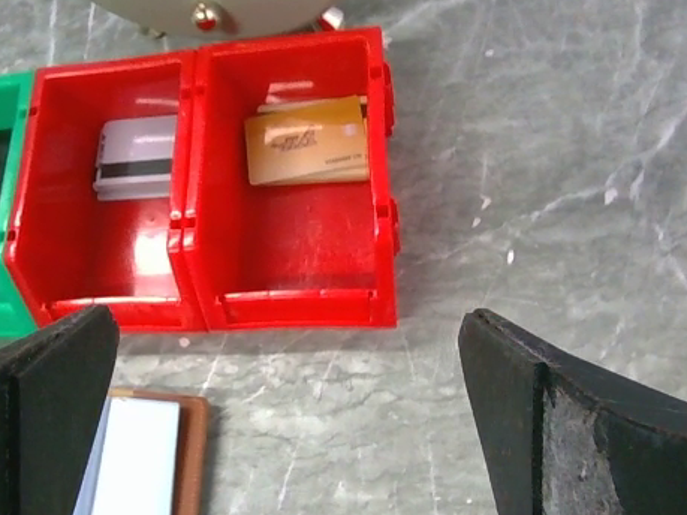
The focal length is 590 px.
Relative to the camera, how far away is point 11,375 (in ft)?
0.326

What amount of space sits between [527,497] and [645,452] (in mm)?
42

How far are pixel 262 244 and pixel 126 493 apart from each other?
18.5cm

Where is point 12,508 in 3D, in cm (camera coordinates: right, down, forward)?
(-5.6, 4.3, 9.7)

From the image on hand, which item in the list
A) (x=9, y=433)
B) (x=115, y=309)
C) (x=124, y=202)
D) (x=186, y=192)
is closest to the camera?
(x=9, y=433)

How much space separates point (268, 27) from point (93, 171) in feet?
0.561

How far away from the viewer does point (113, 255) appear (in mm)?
429

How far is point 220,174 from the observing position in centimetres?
37.4

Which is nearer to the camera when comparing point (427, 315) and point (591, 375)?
point (591, 375)

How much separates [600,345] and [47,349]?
0.331 meters

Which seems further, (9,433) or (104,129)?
(104,129)

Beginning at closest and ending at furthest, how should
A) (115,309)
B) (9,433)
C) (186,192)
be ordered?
(9,433) < (186,192) < (115,309)

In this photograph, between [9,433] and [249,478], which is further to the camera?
[249,478]

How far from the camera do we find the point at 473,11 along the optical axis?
44.3 centimetres

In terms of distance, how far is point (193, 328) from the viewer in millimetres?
373

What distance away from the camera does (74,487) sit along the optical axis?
0.123m

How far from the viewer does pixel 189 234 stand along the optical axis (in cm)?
33.7

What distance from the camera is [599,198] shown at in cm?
38.9

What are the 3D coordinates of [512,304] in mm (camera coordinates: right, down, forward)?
(106, 30, 379)

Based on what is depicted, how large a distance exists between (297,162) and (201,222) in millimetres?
97

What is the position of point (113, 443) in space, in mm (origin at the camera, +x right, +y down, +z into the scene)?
(-153, 124, 382)

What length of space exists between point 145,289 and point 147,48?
21.0cm

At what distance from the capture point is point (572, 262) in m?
0.380
